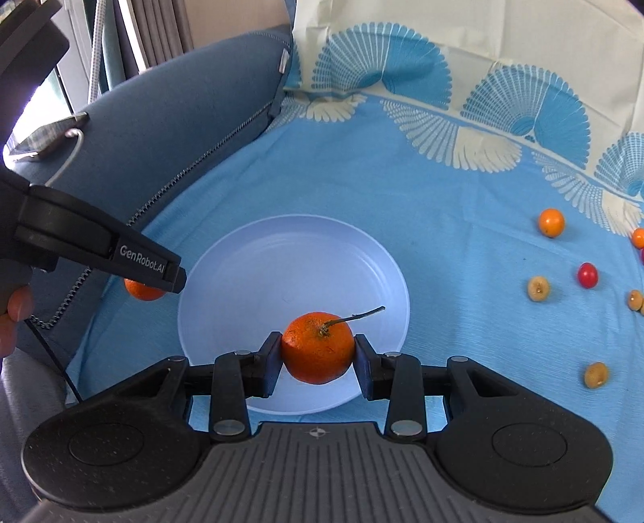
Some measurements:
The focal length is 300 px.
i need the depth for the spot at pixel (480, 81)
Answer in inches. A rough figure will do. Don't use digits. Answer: sixteen inches
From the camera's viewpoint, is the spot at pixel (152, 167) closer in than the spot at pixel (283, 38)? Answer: yes
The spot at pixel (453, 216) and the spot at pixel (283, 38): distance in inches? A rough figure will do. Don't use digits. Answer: twenty inches
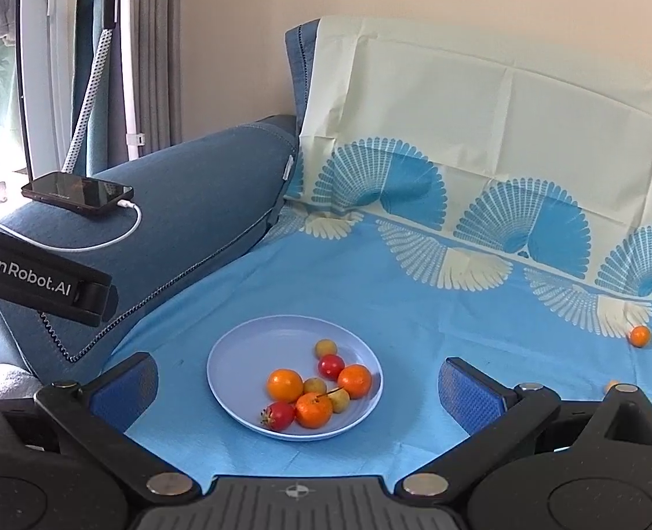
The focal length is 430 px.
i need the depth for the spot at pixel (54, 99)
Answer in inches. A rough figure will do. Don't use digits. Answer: thirty-nine inches
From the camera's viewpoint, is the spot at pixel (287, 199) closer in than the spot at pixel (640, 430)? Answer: no
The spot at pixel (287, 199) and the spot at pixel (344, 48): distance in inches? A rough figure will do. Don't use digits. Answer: thirteen inches
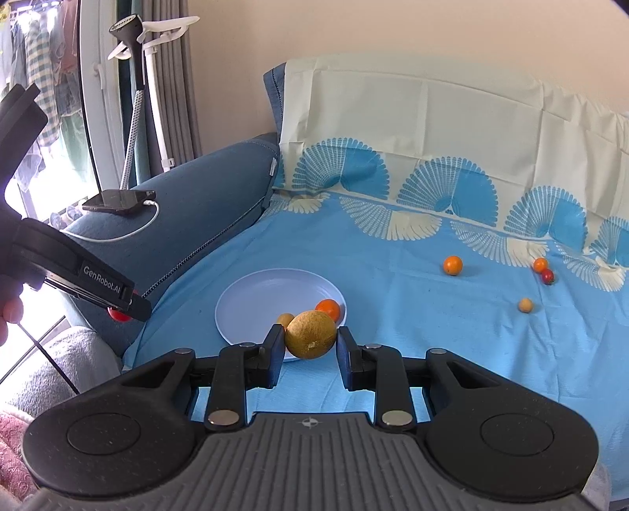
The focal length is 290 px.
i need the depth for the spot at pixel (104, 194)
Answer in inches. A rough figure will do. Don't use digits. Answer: eighteen inches
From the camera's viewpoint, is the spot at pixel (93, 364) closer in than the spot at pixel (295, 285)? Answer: yes
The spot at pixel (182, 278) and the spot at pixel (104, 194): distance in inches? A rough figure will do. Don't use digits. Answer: ten inches
